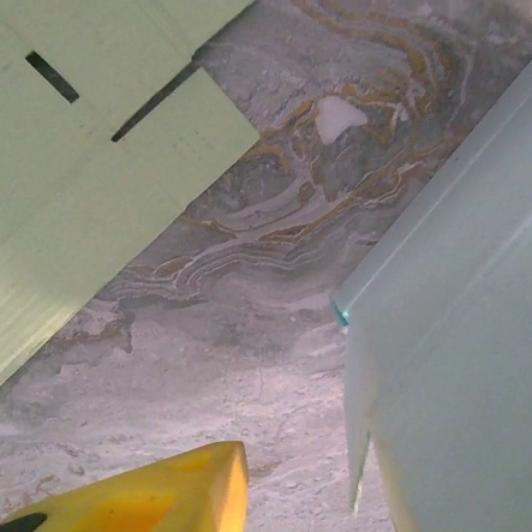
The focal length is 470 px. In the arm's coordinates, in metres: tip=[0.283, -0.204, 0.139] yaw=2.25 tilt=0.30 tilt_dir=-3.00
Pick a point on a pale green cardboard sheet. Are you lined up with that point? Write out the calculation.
Pale green cardboard sheet: at (53, 204)
Going straight down, the gripper lands at: (298, 314)
Error right in the image ≈ -0.095 m
Error up in the image ≈ 0.050 m
Image right, in the arm's axes = (cos(yaw), sin(yaw)) = (cos(2.25), sin(2.25)) = (-0.628, 0.778)
Image up, in the arm's axes = (-sin(yaw), cos(yaw)) = (-0.778, -0.628)
Move = error right × image right + error up × image up = -0.095 × (-0.628, 0.778) + 0.050 × (-0.778, -0.628) = (0.021, -0.105) m
Target = tip + move = (0.283, -0.204) + (0.021, -0.105) = (0.304, -0.309) m
Distance to move = √(0.021² + (-0.105)²) = 0.107 m
Lined up (within 0.02 m)? 0.107 ≥ 0.02, so no
